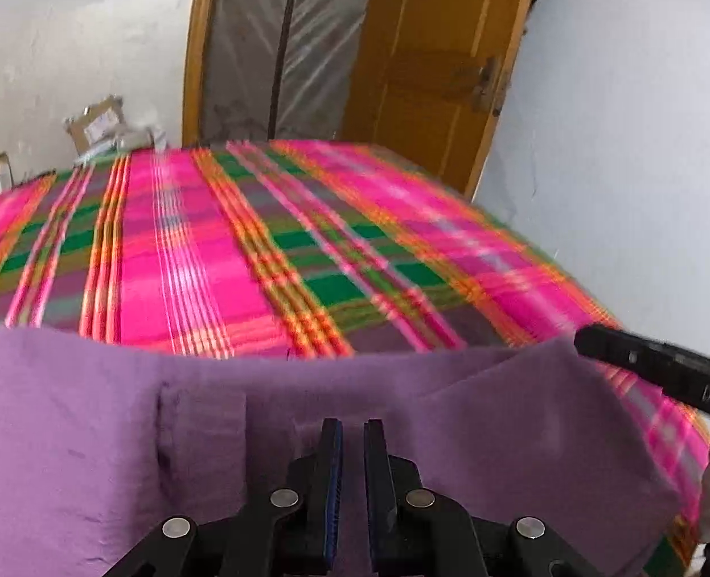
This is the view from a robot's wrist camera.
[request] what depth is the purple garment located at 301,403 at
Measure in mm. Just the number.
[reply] 148
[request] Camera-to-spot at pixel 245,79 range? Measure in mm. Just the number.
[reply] 1405
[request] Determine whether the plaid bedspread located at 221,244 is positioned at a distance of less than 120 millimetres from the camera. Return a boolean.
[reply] false
